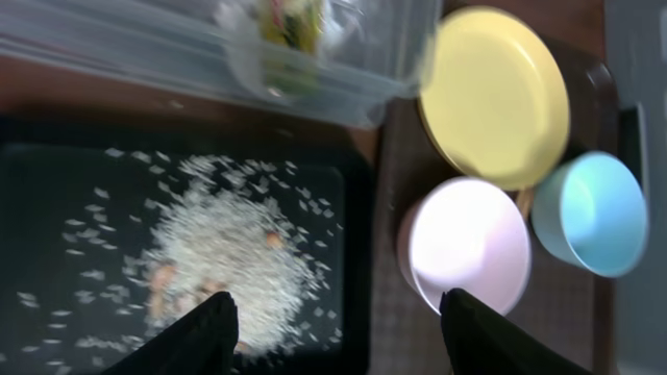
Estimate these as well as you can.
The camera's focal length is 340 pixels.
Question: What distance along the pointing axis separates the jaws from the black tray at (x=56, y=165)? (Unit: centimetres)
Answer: approximately 14.7 centimetres

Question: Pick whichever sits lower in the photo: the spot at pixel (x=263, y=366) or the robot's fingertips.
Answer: the spot at pixel (x=263, y=366)

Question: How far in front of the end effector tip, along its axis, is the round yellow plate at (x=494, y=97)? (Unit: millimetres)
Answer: approximately 296 millimetres

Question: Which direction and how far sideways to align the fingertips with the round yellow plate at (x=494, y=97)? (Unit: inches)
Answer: right 6.7 inches

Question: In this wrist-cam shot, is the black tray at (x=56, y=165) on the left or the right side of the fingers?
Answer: left

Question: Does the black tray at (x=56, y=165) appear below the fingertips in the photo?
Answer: no

